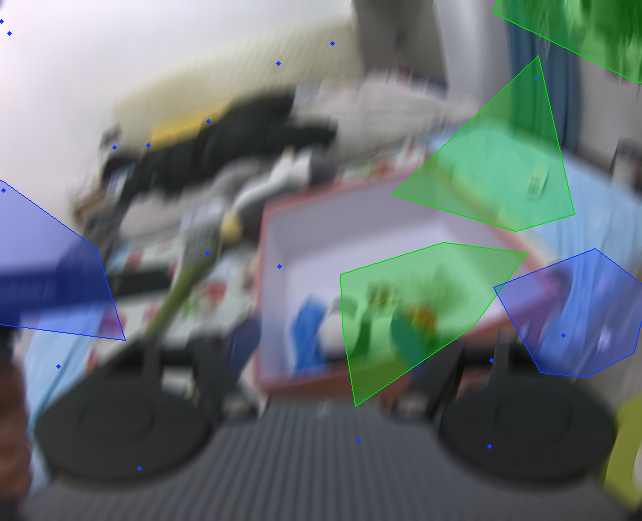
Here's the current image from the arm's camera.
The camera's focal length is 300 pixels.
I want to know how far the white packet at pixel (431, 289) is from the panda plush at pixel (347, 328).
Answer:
Roughly 0.133 m.
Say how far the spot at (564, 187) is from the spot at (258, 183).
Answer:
Estimated: 0.711 m.
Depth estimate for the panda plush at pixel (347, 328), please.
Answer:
0.327 m from the camera.
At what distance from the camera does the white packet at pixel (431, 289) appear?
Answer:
Somewhere near 0.379 m.
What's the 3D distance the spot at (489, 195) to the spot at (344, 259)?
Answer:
Roughly 0.272 m in a straight line.
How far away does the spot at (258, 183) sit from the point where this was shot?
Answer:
Depth: 0.630 m.
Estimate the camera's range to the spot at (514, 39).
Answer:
The spot at (514, 39) sits about 1.536 m away.
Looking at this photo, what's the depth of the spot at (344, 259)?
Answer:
Approximately 0.528 m.
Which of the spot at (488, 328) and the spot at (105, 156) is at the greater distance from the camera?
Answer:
The spot at (105, 156) lies farther out.
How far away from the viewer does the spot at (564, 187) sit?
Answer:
About 0.519 m from the camera.
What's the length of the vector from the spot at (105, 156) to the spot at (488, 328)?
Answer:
About 2.379 m, straight-line.
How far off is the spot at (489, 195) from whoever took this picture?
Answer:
0.421 m.
